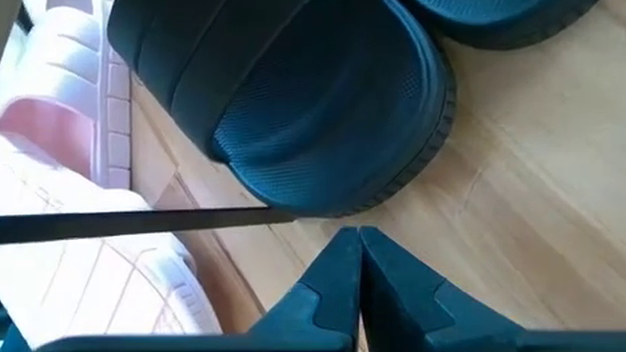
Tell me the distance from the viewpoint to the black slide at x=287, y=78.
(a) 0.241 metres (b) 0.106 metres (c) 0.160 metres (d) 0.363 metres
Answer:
c
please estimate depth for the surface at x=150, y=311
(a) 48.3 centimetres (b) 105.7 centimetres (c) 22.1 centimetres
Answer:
c
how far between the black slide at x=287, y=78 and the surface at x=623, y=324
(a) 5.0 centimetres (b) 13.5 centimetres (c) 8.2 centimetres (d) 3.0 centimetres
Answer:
b
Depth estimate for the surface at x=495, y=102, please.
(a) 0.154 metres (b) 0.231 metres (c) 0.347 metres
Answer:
a
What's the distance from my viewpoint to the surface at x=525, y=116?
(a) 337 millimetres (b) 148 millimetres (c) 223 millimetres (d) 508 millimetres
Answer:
b
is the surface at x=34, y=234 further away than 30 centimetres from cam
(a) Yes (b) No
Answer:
b
